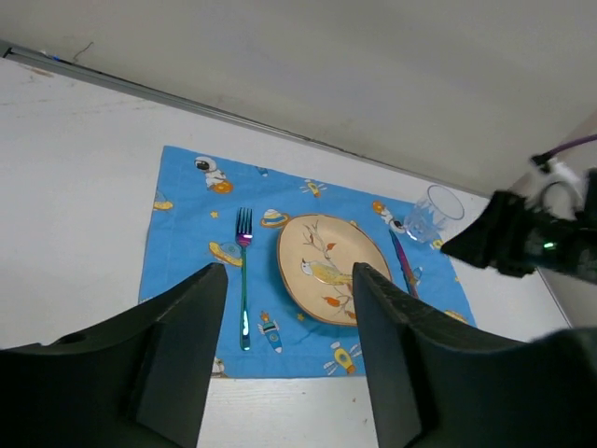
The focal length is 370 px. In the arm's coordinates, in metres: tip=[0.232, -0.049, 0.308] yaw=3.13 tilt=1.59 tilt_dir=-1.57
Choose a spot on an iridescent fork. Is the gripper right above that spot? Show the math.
Iridescent fork: at (245, 214)
Going straight down, the gripper lands at: (173, 427)
Error right in the picture ≈ 0.043 m
Error up in the picture ≈ 0.300 m
Picture right, in the arm's axes = (cos(yaw), sin(yaw)) = (cos(3.13), sin(3.13)) = (-1.000, 0.012)
Picture up, in the arm's axes = (-sin(yaw), cos(yaw)) = (-0.012, -1.000)
Move = error right * picture right + error up * picture up = 0.043 * (-1.000, 0.012) + 0.300 * (-0.012, -1.000) = (-0.047, -0.299) m
Goal = tip + move = (0.232, -0.049) + (-0.047, -0.299) = (0.185, -0.348) m
Distance to move = sqrt((-0.047)^2 + (-0.299)^2) = 0.303 m
Lined up (within 0.02 m)? 0.303 >= 0.02, so no
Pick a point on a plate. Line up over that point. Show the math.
Plate: at (320, 246)
Going straight down, the gripper lands at: (173, 427)
Error right in the picture ≈ 0.169 m
Error up in the picture ≈ 0.274 m
Picture right, in the arm's axes = (cos(yaw), sin(yaw)) = (cos(3.13), sin(3.13)) = (-1.000, 0.012)
Picture up, in the arm's axes = (-sin(yaw), cos(yaw)) = (-0.012, -1.000)
Move = error right * picture right + error up * picture up = 0.169 * (-1.000, 0.012) + 0.274 * (-0.012, -1.000) = (-0.172, -0.272) m
Goal = tip + move = (0.232, -0.049) + (-0.172, -0.272) = (0.060, -0.321) m
Distance to move = sqrt((-0.172)^2 + (-0.272)^2) = 0.322 m
Already lined up (within 0.02 m)? 0.322 >= 0.02, so no
